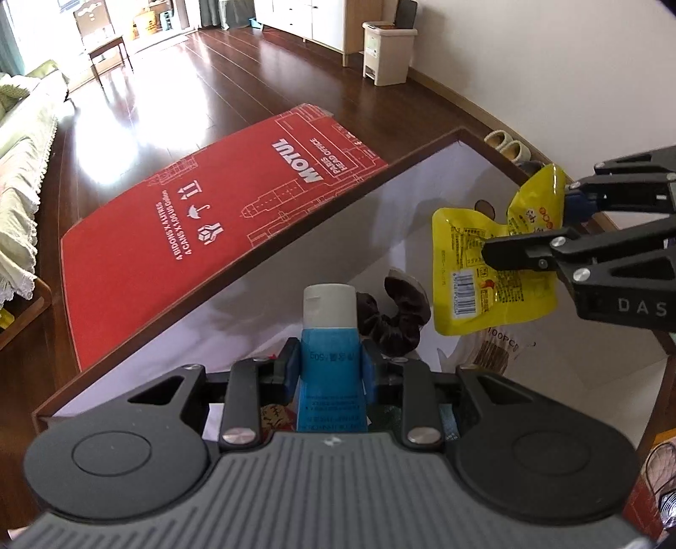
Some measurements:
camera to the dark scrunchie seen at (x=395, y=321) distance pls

Roughly 22.7 cm.

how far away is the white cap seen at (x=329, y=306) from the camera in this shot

Roughly 14.8 cm.

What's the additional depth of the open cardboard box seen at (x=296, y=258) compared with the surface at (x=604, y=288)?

Roughly 10.1 cm.

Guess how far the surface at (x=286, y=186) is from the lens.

Roughly 32.8 cm.

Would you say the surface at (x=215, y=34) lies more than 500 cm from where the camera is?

Nope.

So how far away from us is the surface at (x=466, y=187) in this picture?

Roughly 23.2 cm.

